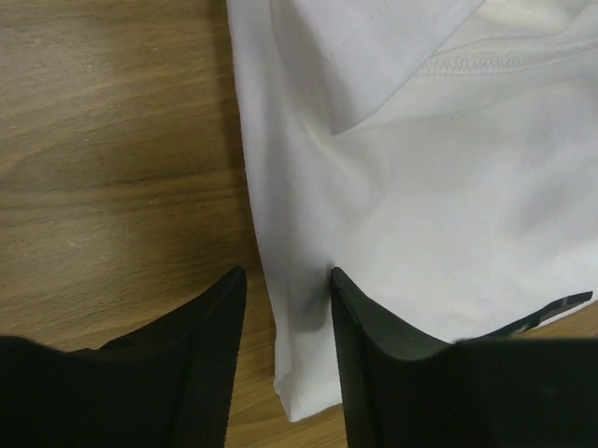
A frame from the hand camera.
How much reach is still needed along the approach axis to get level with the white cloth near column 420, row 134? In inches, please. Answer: 1.5 inches.
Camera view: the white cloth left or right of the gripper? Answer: Right, I think.
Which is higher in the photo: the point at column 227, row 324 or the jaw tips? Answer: The jaw tips are higher in the photo.
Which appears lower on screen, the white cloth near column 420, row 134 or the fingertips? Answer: The fingertips are lower in the image.
